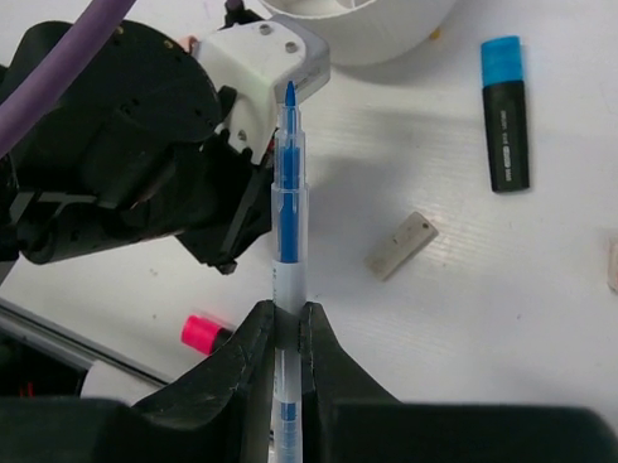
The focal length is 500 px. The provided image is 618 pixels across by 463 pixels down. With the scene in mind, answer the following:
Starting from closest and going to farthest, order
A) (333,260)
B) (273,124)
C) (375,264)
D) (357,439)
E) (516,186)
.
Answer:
(357,439)
(273,124)
(516,186)
(375,264)
(333,260)

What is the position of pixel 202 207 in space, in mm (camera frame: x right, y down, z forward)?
(-60, -13, 279)

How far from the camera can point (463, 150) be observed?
35.4 centimetres

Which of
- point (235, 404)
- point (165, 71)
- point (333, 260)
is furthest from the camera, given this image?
point (333, 260)

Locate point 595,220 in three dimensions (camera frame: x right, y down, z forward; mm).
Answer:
(183, -7, 314)

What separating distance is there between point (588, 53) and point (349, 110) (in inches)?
6.59

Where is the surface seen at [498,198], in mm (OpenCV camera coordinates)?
(130, -22, 340)

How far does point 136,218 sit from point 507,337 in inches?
9.60

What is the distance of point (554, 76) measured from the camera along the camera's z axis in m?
0.336

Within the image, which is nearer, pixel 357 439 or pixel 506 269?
pixel 357 439

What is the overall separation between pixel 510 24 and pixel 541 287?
18.5 cm

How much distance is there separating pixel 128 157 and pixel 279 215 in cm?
7.8

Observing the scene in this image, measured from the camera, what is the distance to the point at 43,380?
1.584 feet

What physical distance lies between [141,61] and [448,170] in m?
0.238

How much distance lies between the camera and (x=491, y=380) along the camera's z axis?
0.326m

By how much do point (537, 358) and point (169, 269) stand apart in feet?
1.008

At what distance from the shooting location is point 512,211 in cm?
33.5

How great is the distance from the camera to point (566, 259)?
317mm

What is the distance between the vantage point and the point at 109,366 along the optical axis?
0.454 m

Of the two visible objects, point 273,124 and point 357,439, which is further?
point 273,124

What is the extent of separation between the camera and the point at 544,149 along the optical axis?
332mm

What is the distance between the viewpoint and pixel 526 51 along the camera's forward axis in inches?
13.62

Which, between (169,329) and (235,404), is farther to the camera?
(169,329)
